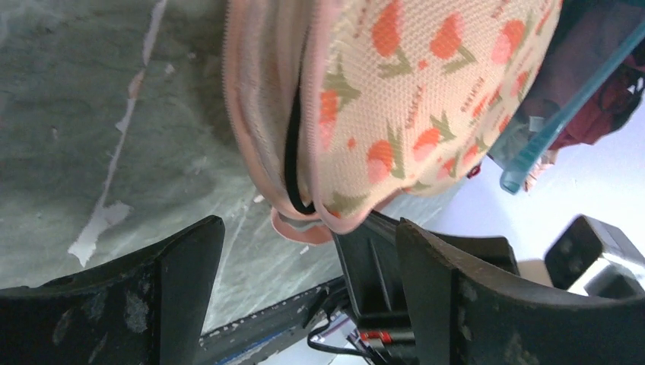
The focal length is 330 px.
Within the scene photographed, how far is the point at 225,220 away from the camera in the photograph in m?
0.185

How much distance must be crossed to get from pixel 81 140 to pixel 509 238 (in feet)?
2.189

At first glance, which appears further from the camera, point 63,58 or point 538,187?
point 538,187

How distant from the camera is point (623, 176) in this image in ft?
1.677

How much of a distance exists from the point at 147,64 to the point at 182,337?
89mm

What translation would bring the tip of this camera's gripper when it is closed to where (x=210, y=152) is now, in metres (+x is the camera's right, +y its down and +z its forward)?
(-0.044, -0.032, -0.003)

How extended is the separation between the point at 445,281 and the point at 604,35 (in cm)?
33.7

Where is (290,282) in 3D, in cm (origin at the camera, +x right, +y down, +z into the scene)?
(-3.0, 9.3, 31.1)

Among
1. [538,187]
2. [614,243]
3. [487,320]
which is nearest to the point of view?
[487,320]

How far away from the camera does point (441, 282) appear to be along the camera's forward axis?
3.60 inches

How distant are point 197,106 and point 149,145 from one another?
0.077 ft

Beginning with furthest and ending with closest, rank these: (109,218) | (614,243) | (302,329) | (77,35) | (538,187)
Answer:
(538,187)
(302,329)
(614,243)
(109,218)
(77,35)

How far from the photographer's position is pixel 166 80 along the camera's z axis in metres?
0.113

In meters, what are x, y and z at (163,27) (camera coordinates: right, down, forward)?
(-0.050, -0.049, 0.102)

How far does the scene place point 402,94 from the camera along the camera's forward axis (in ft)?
0.462

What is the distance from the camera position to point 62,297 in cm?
5.8

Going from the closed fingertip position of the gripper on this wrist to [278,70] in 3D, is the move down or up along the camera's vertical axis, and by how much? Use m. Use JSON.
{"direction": "up", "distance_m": 0.052}

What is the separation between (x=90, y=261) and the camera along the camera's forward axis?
138 mm

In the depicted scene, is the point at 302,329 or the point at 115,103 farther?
the point at 302,329

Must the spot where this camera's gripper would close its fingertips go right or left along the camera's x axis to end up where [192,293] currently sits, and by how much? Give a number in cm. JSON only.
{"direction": "left", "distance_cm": 3.9}

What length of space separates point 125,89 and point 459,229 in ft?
2.176

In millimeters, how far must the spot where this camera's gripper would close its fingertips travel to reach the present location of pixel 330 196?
19

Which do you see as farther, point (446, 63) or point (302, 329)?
point (302, 329)

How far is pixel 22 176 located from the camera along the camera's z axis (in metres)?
0.101

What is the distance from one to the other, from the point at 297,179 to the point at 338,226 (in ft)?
0.129

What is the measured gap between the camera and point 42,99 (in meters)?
0.092

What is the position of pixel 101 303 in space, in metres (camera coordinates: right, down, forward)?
(-0.046, 0.025, 0.067)
